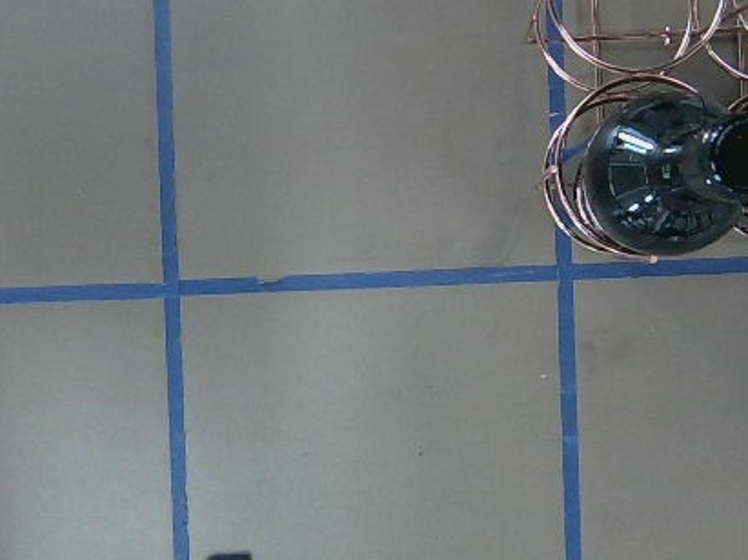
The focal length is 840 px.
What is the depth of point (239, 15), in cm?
52.0
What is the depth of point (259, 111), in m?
0.521
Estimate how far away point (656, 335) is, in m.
0.518
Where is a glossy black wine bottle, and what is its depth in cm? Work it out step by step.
Pixel: (650, 171)
Edges: (621, 109), (734, 222)
Span in pixels = √((734 - 621)² + (222 - 109)²) = 160 px
True span ≈ 6.7 cm
Depth = focal length × true span / span in pixels = 840 × 6.7 / 160 = 35.2 cm
